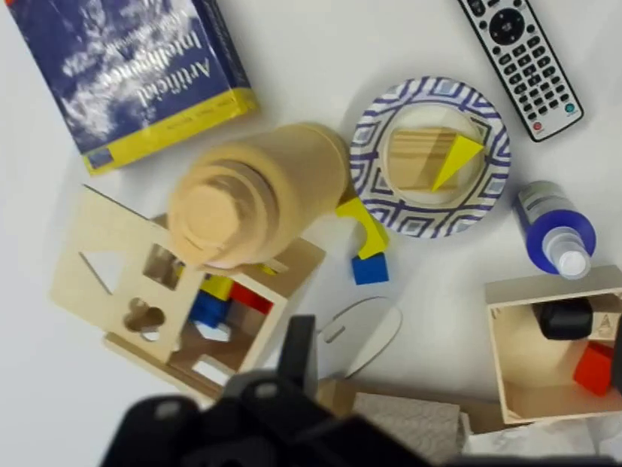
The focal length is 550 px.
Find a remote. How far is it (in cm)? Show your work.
Position in the image: (507, 27)
Endpoints: (497, 72), (549, 45)
Size in pixels = √((549 - 497)² + (72 - 45)²) = 59 px
Actual size ≈ 4.9 cm
Distance = focal length · actual size / size in pixels = 550 · 4.9 / 59 = 45.7 cm
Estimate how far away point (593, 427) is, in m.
0.582
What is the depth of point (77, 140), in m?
0.563
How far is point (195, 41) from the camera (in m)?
0.514
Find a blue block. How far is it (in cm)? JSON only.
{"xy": [370, 270], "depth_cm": 57.9}
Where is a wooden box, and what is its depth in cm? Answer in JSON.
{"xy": [540, 392], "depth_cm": 59.4}
